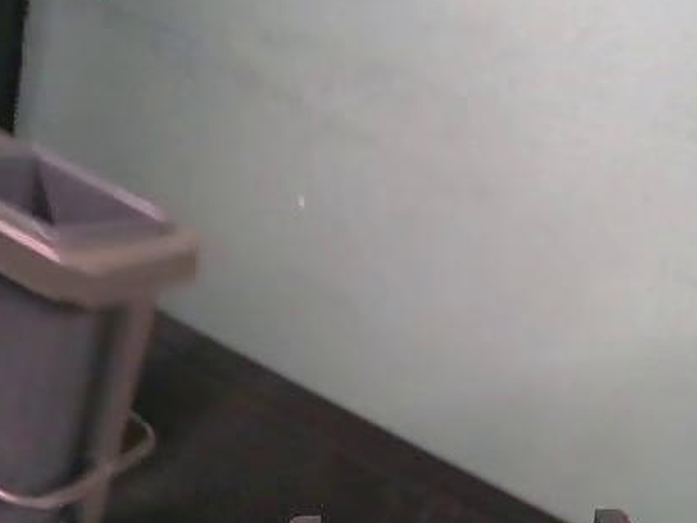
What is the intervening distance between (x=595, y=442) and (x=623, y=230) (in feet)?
0.788

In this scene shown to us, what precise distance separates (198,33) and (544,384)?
56.9 cm

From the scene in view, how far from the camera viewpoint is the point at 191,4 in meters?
0.805

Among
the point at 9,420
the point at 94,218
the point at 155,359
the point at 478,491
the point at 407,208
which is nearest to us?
the point at 9,420

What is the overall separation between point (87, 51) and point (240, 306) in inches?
14.49

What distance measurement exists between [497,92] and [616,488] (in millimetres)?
456

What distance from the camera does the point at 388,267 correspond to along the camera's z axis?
2.530ft

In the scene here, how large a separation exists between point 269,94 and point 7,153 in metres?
0.573

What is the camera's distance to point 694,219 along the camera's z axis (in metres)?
0.638

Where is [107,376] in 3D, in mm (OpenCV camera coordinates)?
(-76, 37, 219)

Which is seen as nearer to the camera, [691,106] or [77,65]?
[691,106]

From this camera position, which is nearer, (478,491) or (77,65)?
(478,491)

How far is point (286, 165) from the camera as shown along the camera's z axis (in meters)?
0.796

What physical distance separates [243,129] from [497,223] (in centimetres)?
31.8

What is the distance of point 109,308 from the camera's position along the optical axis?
0.203 metres

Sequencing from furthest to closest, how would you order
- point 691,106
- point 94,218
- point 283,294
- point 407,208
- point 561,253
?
point 283,294 > point 407,208 > point 561,253 > point 691,106 > point 94,218

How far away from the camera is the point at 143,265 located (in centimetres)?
19.8

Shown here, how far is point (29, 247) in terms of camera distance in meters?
0.180

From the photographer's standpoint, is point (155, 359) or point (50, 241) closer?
point (50, 241)

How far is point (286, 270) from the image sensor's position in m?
0.822

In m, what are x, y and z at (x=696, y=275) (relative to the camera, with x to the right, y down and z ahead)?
(0.351, 0.014, 0.646)

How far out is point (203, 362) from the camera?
46.7cm

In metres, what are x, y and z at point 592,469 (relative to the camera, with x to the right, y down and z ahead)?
(0.275, 0.235, 0.724)
